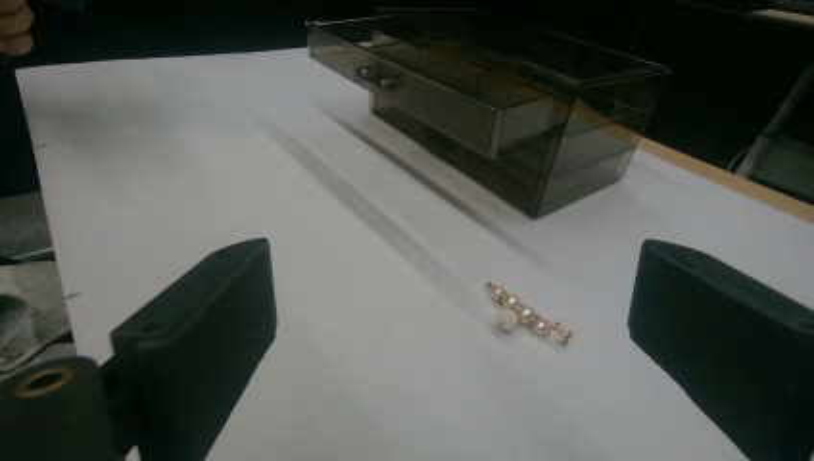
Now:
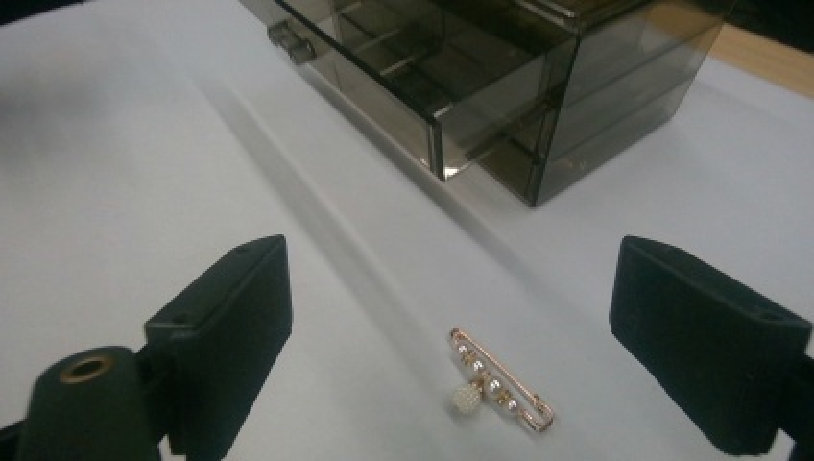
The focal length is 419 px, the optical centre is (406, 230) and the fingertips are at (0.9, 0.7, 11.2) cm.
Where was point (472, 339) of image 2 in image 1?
[503, 287]
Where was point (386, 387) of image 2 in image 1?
[441, 314]
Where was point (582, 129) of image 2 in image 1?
[571, 161]
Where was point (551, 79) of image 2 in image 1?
[557, 117]
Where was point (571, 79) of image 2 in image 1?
[569, 120]
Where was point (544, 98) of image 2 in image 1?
[551, 129]
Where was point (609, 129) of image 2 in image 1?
[585, 170]
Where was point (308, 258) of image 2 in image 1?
[365, 234]
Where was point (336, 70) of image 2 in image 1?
[413, 95]
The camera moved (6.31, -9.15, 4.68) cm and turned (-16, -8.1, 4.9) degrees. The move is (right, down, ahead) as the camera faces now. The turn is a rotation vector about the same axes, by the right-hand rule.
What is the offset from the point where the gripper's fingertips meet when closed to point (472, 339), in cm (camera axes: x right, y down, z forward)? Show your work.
In image 1: (503, 287)
Lens distortion: small
With the camera's turn undone = (503, 287) rotated by (16, 8.1, -4.9) degrees = (568, 157)
Shift in y = 157 - 339 = -182 px
Pixels from centre = 157 - 230 = -73 px
Depth = (focal length * move down - pixels from centre * move ahead) / shift = (419 * (-9.15) - (-73) * 4.68) / (-182) = (-3833.85 - (-341.64)) / (-182) = -3492.21 / (-182) = 19.2 cm
Right of the camera = (x - centre x) * depth / focal length = (472 - 406) * 19.2 / 419 = 3.0 cm
Down from the camera = (y - centre y) * depth / focal length = (339 - 230) * 19.2 / 419 = 5.0 cm
From the fingertips = (right, down, depth) - fingertips = (3.0, 5.0, 19.2) - (0.9, 0.7, 11.2) = (2.1, 4.3, 8.0) cm
If I closed now, would that point be between the fingertips? no
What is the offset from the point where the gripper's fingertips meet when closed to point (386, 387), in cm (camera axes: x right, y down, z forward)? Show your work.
In image 1: (441, 314)
Lens distortion: small
With the camera's turn undone = (441, 314) rotated by (16, 8.1, -4.9) degrees = (503, 190)
Shift in y = 190 - 387 = -197 px
Pixels from centre = 190 - 230 = -40 px
Depth = (focal length * move down - pixels from centre * move ahead) / shift = (419 * (-9.15) - (-40) * 4.68) / (-197) = (-3833.85 - (-187.2)) / (-197) = -3646.65 / (-197) = 18.5 cm
Right of the camera = (x - centre x) * depth / focal length = (386 - 406) * 18.5 / 419 = -0.9 cm
Down from the camera = (y - centre y) * depth / focal length = (387 - 230) * 18.5 / 419 = 6.9 cm
From the fingertips = (right, down, depth) - fingertips = (-0.9, 6.9, 18.5) - (0.9, 0.7, 11.2) = (-1.8, 6.2, 7.3) cm
If I closed now, would that point be between the fingertips? no
